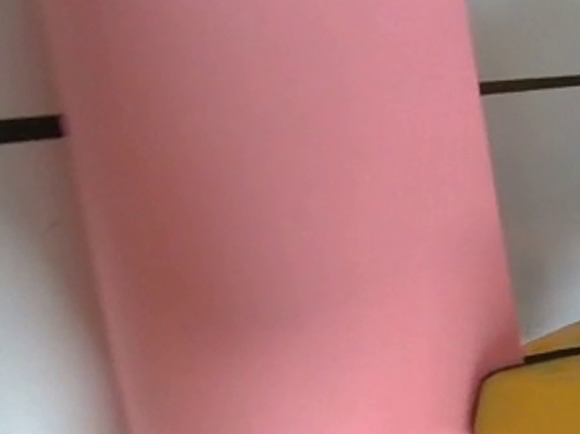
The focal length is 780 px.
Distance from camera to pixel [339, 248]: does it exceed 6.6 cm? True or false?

true

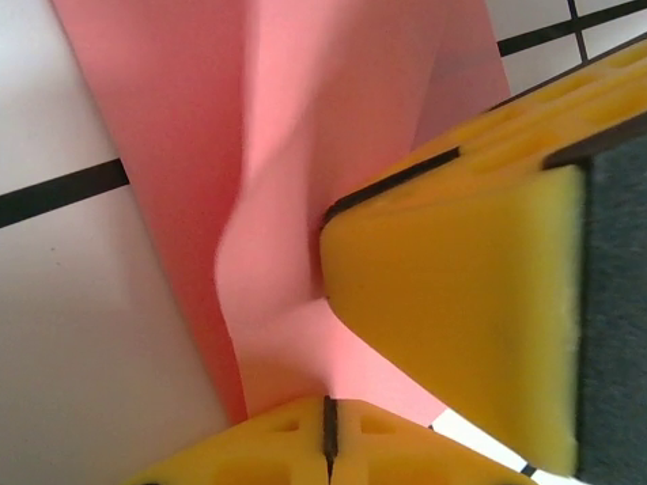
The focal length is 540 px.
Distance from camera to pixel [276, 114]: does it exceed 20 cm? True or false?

false

